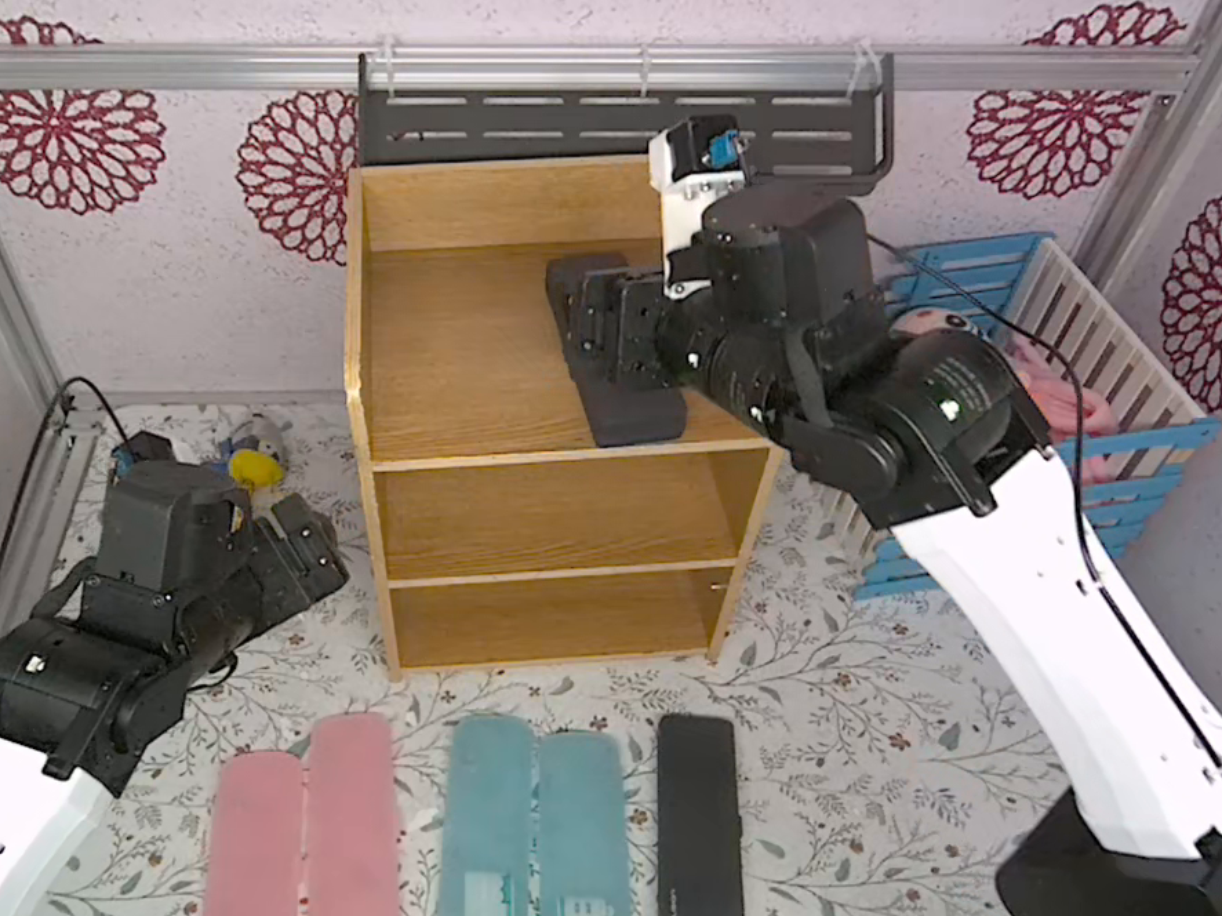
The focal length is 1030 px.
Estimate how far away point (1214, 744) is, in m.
0.44
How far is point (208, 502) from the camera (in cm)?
53.1
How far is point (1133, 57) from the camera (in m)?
0.97
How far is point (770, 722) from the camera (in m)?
0.97
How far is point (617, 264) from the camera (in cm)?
57.3
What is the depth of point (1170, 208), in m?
1.03
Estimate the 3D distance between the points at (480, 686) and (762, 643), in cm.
28.6
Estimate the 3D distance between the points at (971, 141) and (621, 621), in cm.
60.3
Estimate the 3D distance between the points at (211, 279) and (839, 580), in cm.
76.1
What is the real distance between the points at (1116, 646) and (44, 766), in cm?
46.5
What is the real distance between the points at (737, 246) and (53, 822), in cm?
39.5
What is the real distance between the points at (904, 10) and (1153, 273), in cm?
39.0
